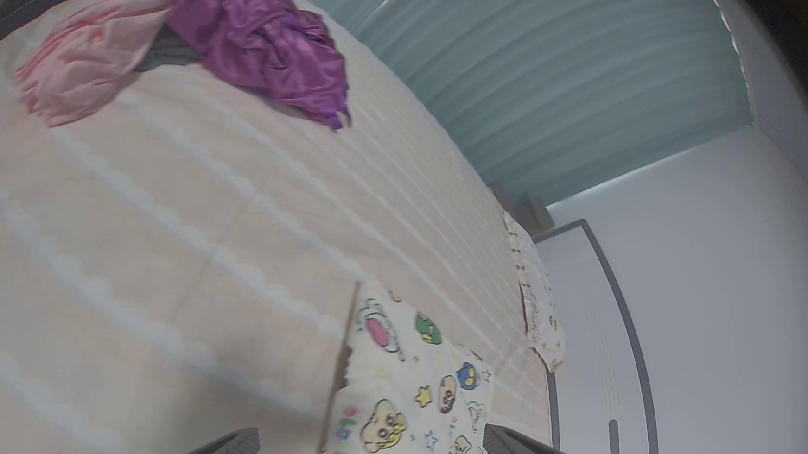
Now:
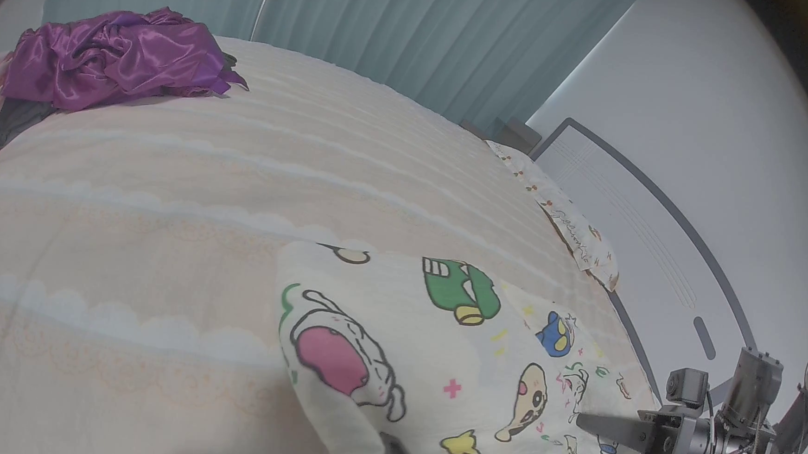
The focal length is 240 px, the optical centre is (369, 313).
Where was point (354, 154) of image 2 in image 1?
[401, 222]
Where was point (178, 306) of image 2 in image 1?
[310, 298]
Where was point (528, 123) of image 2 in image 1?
[549, 208]
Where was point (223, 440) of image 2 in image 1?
[319, 361]
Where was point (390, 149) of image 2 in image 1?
[424, 218]
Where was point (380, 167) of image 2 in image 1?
[413, 236]
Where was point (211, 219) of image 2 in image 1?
[326, 253]
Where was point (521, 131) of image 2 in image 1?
[539, 212]
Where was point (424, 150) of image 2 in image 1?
[447, 220]
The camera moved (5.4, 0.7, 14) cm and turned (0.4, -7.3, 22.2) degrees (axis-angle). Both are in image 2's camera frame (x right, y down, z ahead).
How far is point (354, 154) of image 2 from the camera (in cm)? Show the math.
In image 1: (401, 222)
Lens distortion: too large to triangulate
Depth by eye ≈ 22.9 cm
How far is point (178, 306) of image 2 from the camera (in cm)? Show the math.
In image 1: (310, 298)
Lens distortion: too large to triangulate
Depth by eye ≈ 8.8 cm
